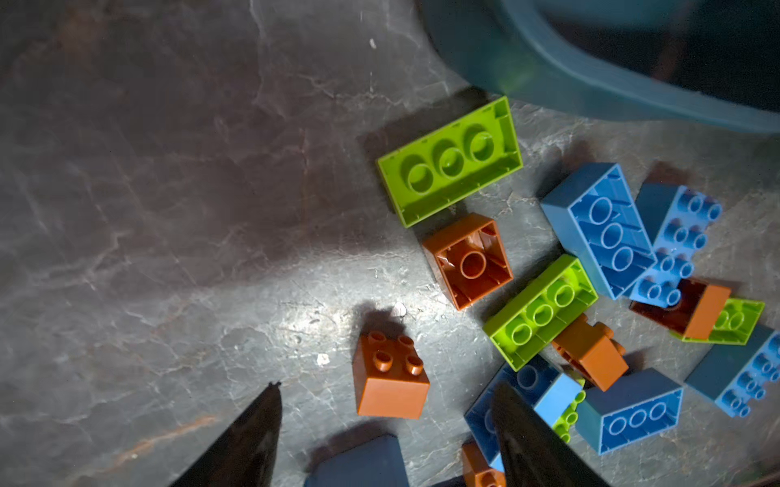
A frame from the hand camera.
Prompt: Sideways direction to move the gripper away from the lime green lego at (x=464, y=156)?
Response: Left

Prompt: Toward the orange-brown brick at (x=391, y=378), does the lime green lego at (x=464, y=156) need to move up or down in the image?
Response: Down

